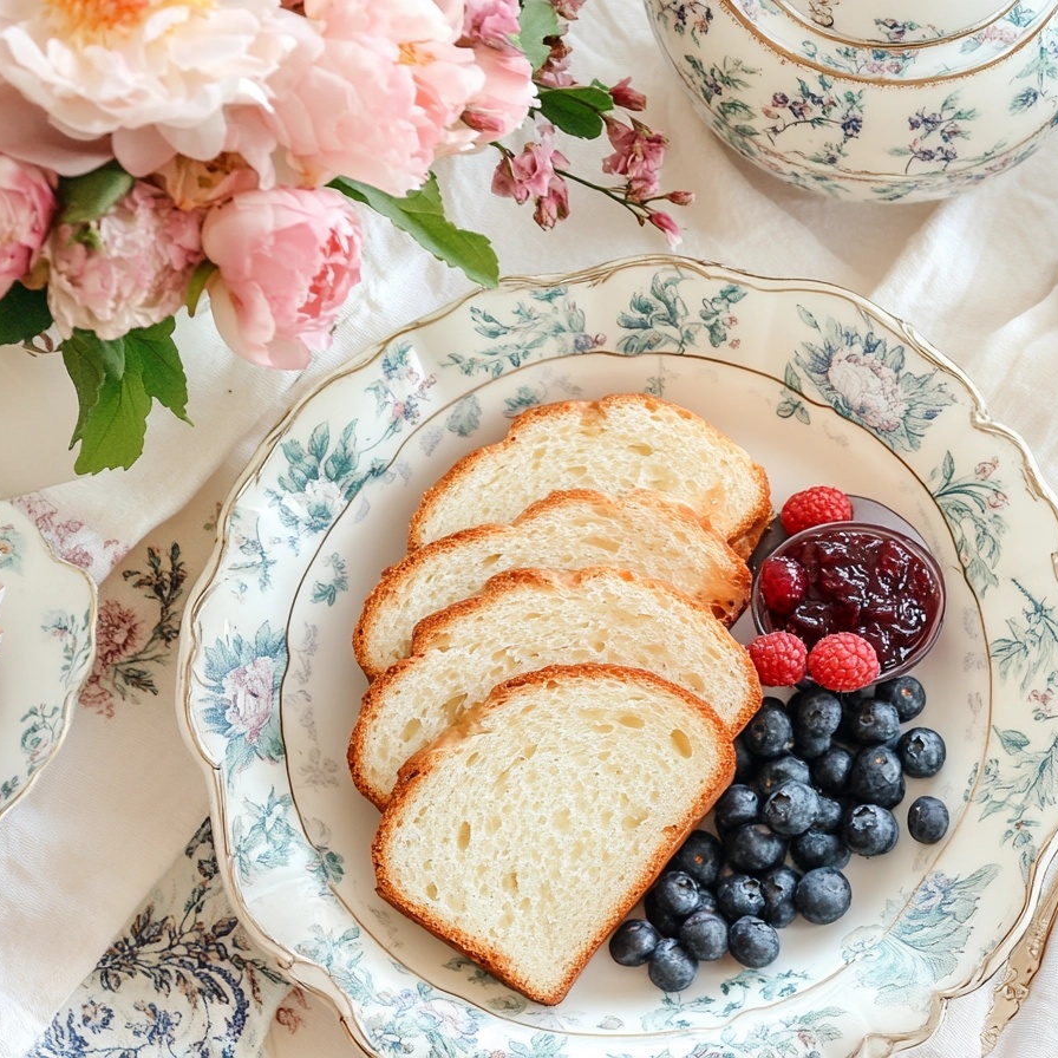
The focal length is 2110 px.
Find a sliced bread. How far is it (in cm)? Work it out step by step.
Position in the image: (537, 645)
Edge pixels: (363, 698), (718, 622)
Apparent size = √((718 - 363)² + (698 - 622)²) = 363 px
True size ≈ 11.3 cm
Depth = focal length × true size / apparent size = 2110 × 11.3 / 363 = 65.7 cm
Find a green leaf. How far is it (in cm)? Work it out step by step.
Position in the image: (431, 227)
Edge pixels: (340, 176), (498, 272)
Apparent size = √((498 - 340)² + (272 - 176)²) = 185 px
True size ≈ 4.9 cm
Depth = focal length × true size / apparent size = 2110 × 4.9 / 185 = 55.9 cm
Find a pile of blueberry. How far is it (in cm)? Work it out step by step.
Position in the image: (788, 828)
Edge pixels: (648, 971), (921, 696)
Apparent size = √((921 - 648)² + (971 - 696)²) = 387 px
True size ≈ 12.1 cm
Depth = focal length × true size / apparent size = 2110 × 12.1 / 387 = 66.0 cm
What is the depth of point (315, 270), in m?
0.486
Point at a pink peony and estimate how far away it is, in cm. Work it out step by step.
Position in the image: (281, 270)
Edge pixels: (261, 361), (300, 189)
Apparent size = √((300 - 261)² + (361 - 189)²) = 176 px
True size ≈ 4.1 cm
Depth = focal length × true size / apparent size = 2110 × 4.1 / 176 = 49.2 cm
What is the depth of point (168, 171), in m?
0.477
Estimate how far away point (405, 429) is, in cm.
69.6
